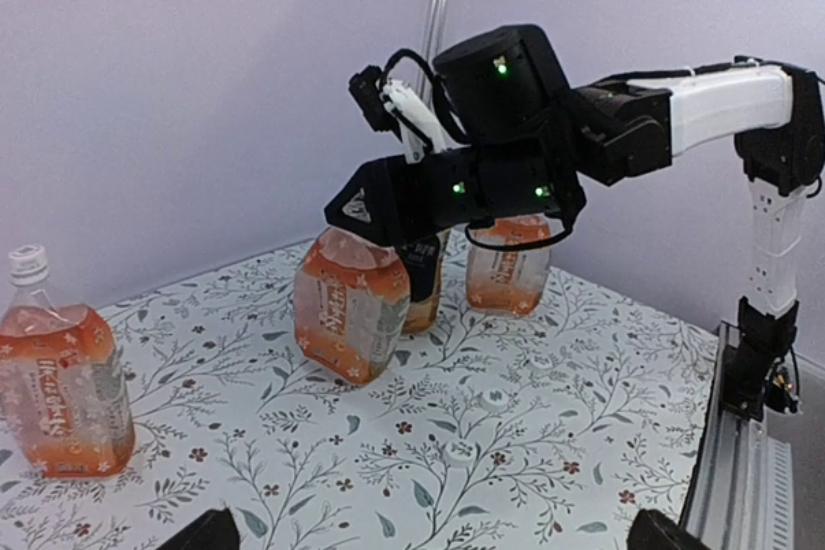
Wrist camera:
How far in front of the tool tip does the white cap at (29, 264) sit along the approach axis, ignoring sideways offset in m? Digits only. 0.162
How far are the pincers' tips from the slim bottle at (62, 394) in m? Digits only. 0.339
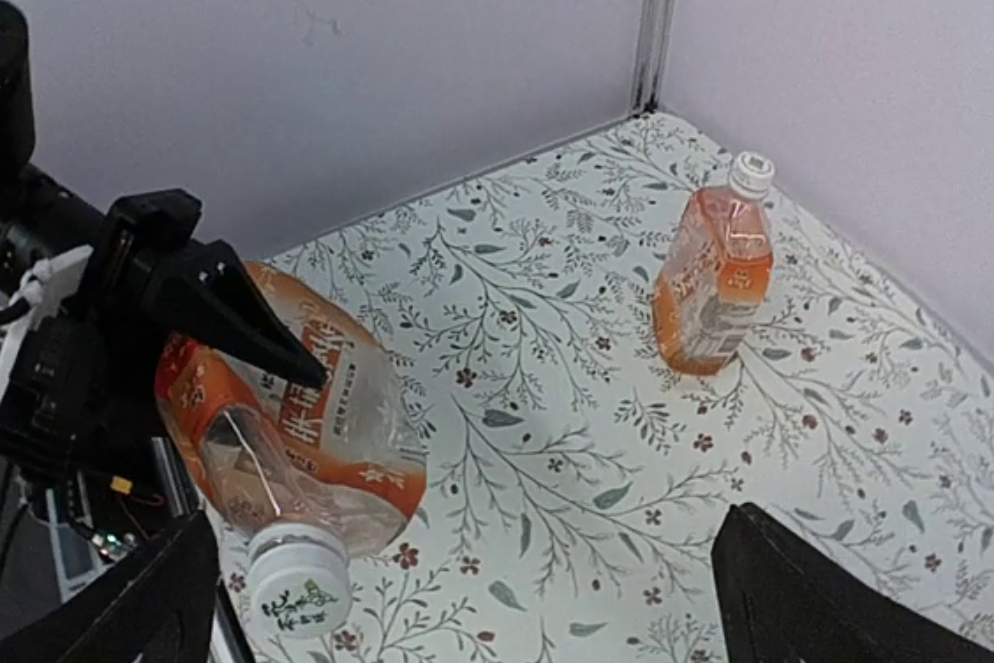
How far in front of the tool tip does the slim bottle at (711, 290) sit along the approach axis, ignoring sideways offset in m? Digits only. 0.298
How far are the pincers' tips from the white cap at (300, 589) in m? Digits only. 0.081
